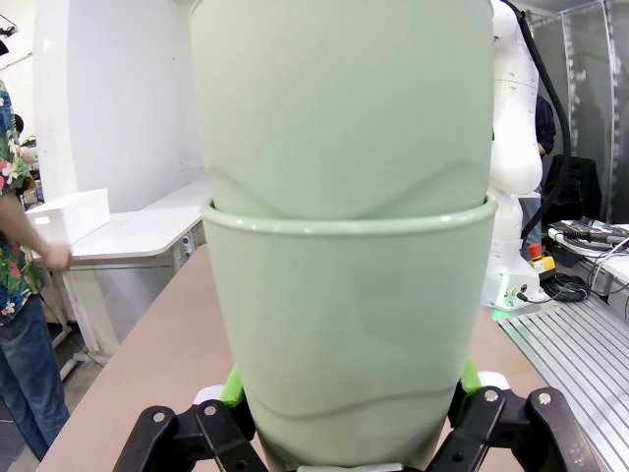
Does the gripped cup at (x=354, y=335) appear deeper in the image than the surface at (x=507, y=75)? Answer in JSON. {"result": false}
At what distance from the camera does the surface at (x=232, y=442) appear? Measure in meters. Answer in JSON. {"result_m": 0.081}
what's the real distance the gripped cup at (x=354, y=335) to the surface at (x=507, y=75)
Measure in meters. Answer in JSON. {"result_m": 0.809}
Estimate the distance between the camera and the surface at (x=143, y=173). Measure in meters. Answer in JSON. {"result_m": 2.398}
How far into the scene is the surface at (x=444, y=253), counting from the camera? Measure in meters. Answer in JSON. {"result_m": 0.069}
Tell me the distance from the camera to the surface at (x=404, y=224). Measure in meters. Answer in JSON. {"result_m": 0.066}
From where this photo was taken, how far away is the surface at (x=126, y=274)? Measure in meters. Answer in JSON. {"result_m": 2.110}
